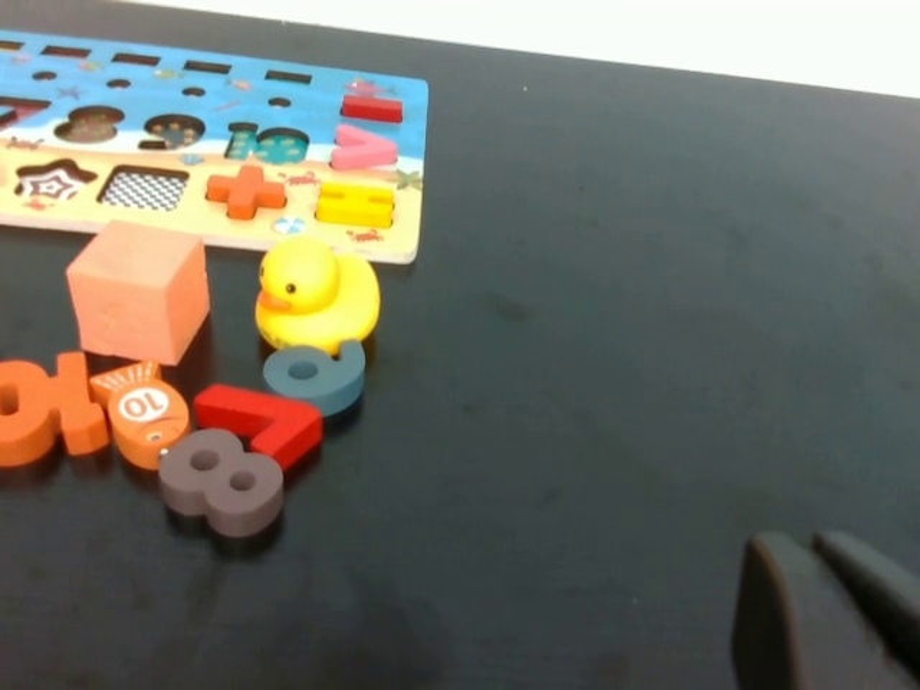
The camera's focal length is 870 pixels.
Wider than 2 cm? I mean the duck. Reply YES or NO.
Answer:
YES.
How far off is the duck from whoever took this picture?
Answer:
26.9 cm.
